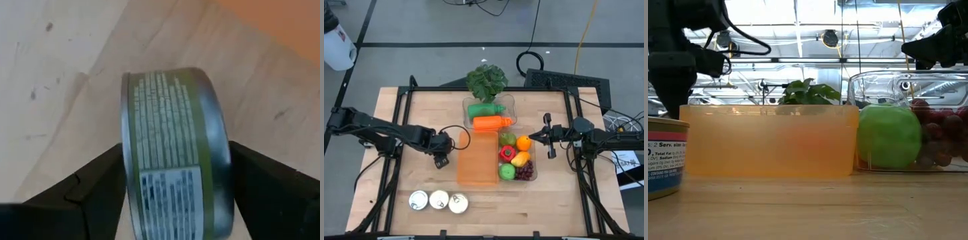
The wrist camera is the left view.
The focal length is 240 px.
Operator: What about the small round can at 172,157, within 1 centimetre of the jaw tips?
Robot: No.
